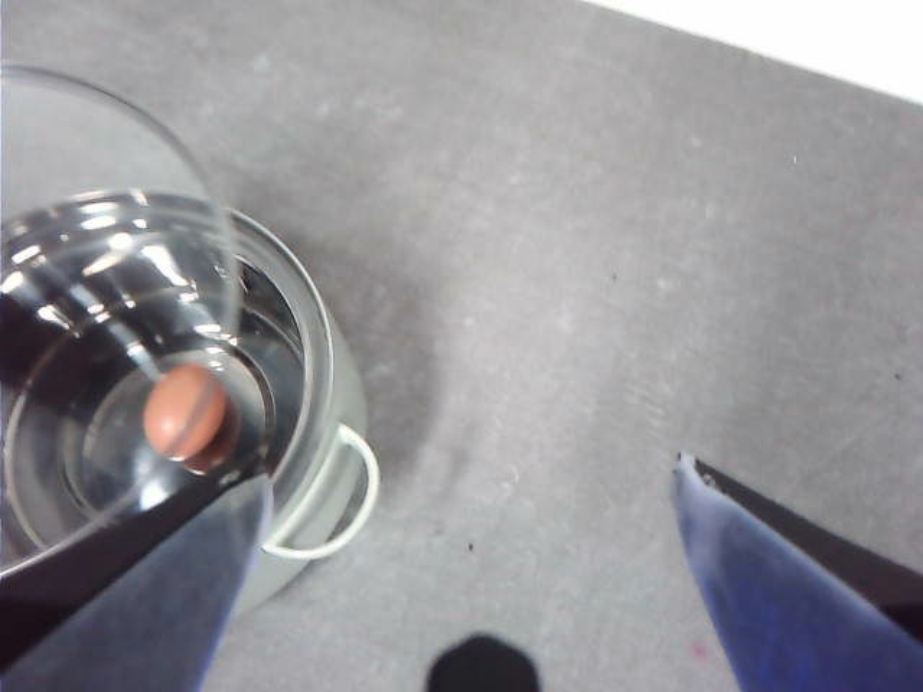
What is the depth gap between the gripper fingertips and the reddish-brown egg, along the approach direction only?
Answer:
Roughly 0.23 m.
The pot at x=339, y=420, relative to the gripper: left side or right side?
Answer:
Left, judging by the image.
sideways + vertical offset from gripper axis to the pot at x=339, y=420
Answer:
Move 0.07 m to the left and 0.09 m down.
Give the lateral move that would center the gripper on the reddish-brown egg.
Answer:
Should be 0.17 m to the left.
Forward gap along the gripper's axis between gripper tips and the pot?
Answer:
That'd be 0.19 m.
